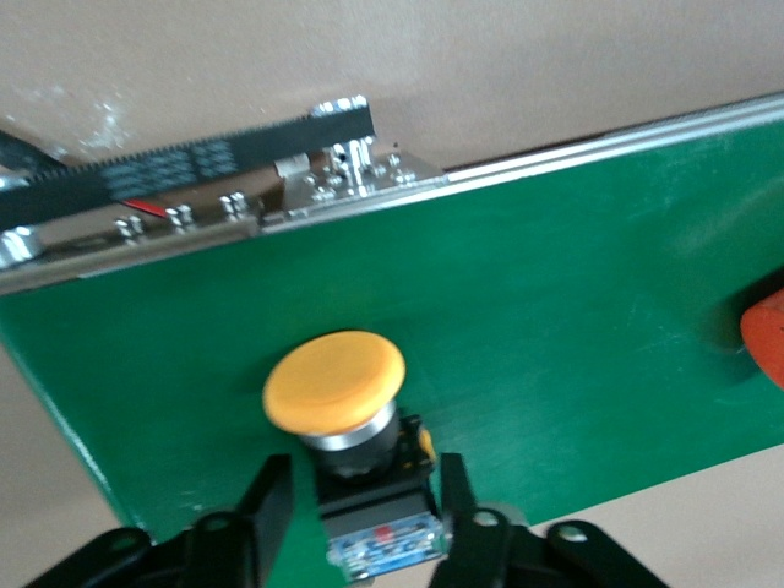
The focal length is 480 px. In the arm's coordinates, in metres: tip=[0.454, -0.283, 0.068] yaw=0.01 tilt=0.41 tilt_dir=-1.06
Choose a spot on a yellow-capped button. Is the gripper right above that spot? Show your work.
Yellow-capped button: at (337, 391)
Spot straight below the gripper: (366, 478)
Gap right in the image ≈ -0.008 m
Gap up in the image ≈ 0.046 m
Image right, in the arm's axes = (cos(yaw), sin(yaw)) = (cos(0.01), sin(0.01)) = (1.000, 0.010)
Image up, in the arm's axes = (-sin(yaw), cos(yaw)) = (-0.010, 1.000)
Move = gap right × image right + gap up × image up = -0.008 × (1.000, 0.010) + 0.046 × (-0.010, 1.000) = (-0.008, 0.046) m
Goal = tip + move = (0.454, -0.283) + (-0.008, 0.046) = (0.446, -0.237) m
Length of the move = √((-0.008)² + 0.046²) = 0.047 m
Lined up (within 0.02 m)? 0.047 ≥ 0.02, so no
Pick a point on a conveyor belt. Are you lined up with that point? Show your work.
Conveyor belt: at (551, 294)
Spot straight below the gripper: (366, 478)
Gap right in the image ≈ 0.067 m
Gap up in the image ≈ 0.059 m
Image right, in the arm's axes = (cos(yaw), sin(yaw)) = (cos(0.01), sin(0.01)) = (1.000, 0.010)
Image up, in the arm's axes = (-sin(yaw), cos(yaw)) = (-0.010, 1.000)
Move = gap right × image right + gap up × image up = 0.067 × (1.000, 0.010) + 0.059 × (-0.010, 1.000) = (0.066, 0.060) m
Goal = tip + move = (0.454, -0.283) + (0.066, 0.060) = (0.520, -0.223) m
Length of the move = √(0.066² + 0.060²) = 0.089 m
Lined up (within 0.02 m)? 0.089 ≥ 0.02, so no
